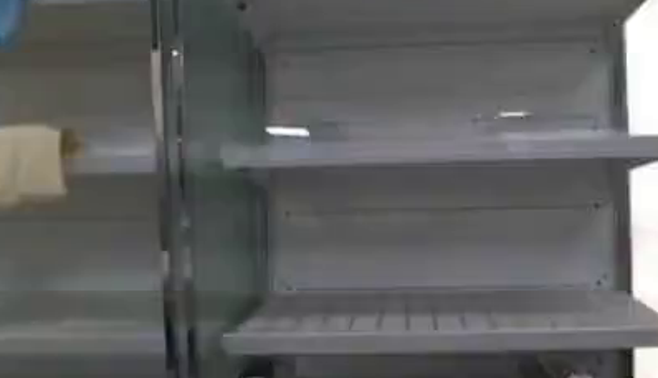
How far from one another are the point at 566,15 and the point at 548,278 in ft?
2.086

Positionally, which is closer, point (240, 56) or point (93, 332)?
point (93, 332)

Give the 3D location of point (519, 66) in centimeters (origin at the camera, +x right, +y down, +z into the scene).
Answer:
(49.4, -31.4, 139.1)

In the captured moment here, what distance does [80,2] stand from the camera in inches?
46.52

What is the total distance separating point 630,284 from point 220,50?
1.107m

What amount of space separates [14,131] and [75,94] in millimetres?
409

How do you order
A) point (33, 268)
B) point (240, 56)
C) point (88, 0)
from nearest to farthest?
point (88, 0), point (240, 56), point (33, 268)

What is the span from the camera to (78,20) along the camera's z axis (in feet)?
4.285

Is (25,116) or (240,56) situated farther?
(25,116)

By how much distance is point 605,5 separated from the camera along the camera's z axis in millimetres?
1208

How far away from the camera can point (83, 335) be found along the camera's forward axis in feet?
3.618

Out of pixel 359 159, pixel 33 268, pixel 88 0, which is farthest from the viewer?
pixel 33 268

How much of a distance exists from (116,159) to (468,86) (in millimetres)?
853

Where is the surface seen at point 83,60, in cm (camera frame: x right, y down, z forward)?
(-63.7, -33.4, 151.5)

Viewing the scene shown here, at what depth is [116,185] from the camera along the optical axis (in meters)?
1.471

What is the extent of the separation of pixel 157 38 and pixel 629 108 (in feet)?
3.880

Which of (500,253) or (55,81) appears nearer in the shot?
(500,253)

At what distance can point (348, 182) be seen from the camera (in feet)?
4.605

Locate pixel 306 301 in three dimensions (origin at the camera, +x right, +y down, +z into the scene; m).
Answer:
(-0.051, 0.274, 1.321)

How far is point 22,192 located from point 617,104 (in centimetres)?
137.5

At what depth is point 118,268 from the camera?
57.86 inches

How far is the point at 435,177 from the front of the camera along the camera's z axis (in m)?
1.372

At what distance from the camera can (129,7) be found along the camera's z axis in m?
1.227
